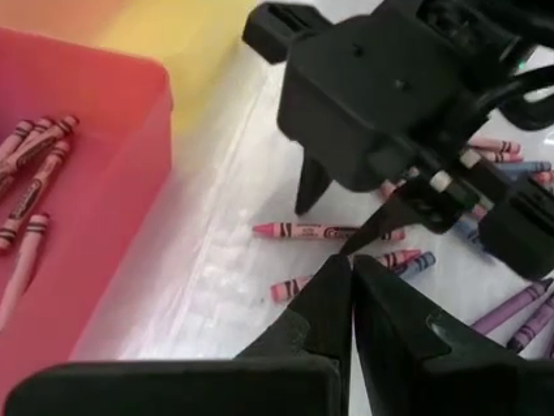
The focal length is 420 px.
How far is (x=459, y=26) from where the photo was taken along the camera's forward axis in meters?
0.154

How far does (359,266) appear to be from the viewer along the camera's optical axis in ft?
0.315

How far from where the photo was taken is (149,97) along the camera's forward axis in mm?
256

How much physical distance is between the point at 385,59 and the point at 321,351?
0.391 ft

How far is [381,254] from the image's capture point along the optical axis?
0.832 feet

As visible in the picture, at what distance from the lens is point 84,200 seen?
0.867 ft

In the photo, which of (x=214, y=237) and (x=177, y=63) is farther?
(x=177, y=63)

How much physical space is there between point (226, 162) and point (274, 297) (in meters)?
0.104

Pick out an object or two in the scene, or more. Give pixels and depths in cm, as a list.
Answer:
- red tray [138,133]: 21.1 cm

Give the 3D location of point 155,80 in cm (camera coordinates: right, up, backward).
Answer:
(-6.8, 7.3, -24.5)

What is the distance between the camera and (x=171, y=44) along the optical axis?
14.03 inches

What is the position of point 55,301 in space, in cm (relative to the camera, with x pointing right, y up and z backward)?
(-9.1, -3.9, -18.1)

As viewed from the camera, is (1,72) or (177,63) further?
(177,63)

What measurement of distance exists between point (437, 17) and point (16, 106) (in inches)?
10.25

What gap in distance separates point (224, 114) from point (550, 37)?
0.744 ft

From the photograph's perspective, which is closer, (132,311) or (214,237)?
(132,311)

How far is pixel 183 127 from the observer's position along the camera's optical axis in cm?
30.7

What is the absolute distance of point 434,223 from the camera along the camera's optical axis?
186 mm
